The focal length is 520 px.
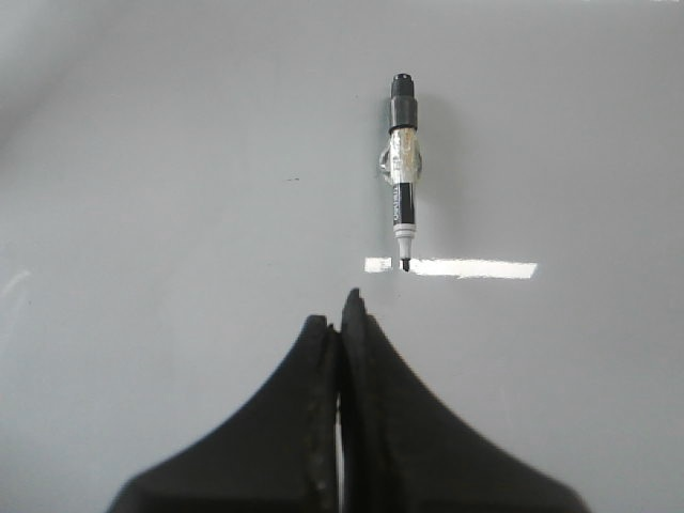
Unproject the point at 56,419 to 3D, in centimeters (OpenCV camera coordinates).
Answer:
(-18.8, 12.2, 34.6)

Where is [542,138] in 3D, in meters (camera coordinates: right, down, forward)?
(0.144, -0.068, 0.381)

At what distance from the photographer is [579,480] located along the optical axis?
0.350 m

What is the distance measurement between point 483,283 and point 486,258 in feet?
0.059

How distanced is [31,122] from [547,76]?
37.7cm

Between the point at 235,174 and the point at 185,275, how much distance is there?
0.079 metres

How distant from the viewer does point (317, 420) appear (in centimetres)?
7.6

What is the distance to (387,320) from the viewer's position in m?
0.359

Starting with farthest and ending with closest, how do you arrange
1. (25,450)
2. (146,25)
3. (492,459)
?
(146,25) > (25,450) > (492,459)

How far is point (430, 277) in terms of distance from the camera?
0.364m

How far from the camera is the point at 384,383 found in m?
0.089

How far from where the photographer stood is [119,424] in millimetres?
346

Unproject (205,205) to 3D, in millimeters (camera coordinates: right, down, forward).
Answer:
(-97, -19, 371)

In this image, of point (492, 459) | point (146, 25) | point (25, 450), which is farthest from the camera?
point (146, 25)

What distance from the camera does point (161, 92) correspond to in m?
0.385

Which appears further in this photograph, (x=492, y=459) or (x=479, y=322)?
(x=479, y=322)

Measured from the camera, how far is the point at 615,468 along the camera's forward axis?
35.2cm

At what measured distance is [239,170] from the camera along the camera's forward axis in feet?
1.231

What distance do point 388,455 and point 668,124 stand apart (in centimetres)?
40.6

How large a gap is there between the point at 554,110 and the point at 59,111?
1.178 feet

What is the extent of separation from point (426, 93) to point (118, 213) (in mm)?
237

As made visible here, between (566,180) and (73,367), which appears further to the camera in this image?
(566,180)

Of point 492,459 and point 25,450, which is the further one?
point 25,450
